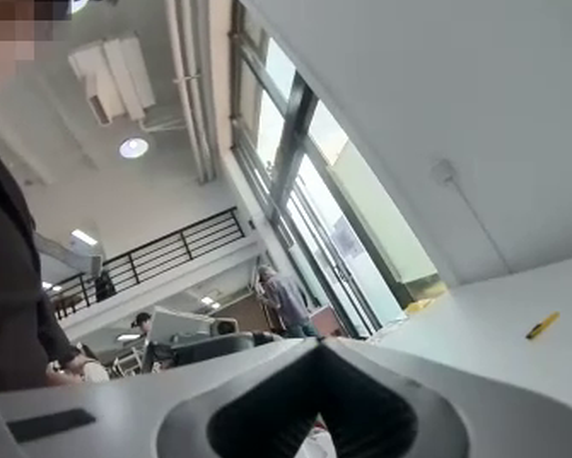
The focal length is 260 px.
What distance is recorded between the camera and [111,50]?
294.2 cm

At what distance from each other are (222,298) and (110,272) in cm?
294.0

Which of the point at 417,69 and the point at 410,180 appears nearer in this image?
the point at 417,69

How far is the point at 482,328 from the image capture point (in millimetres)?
638

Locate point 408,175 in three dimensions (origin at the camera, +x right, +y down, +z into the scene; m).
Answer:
(0.621, -0.270, 1.190)

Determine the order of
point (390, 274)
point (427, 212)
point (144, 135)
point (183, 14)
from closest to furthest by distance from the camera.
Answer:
point (427, 212), point (390, 274), point (183, 14), point (144, 135)

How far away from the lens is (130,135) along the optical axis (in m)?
5.06

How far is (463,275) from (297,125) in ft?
6.71

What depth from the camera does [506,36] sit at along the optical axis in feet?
1.67

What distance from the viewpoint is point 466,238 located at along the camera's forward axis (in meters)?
1.02

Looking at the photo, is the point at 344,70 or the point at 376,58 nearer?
the point at 376,58

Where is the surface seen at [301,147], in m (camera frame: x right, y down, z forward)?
(0.157, -0.875, 2.679)

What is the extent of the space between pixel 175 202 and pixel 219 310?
308.6 cm

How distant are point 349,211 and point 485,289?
158.3 centimetres

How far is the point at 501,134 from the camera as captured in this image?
2.263 feet

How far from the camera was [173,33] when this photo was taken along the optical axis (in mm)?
2858

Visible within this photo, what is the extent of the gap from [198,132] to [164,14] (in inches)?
88.52

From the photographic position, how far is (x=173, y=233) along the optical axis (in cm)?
575.6

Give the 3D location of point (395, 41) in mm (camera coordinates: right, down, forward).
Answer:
(463, -820, 895)

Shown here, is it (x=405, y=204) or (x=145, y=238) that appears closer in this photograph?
(x=405, y=204)

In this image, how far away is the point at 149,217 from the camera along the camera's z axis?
5707 millimetres

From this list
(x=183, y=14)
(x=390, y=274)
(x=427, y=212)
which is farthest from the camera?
(x=183, y=14)

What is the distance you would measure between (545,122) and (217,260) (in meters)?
5.77
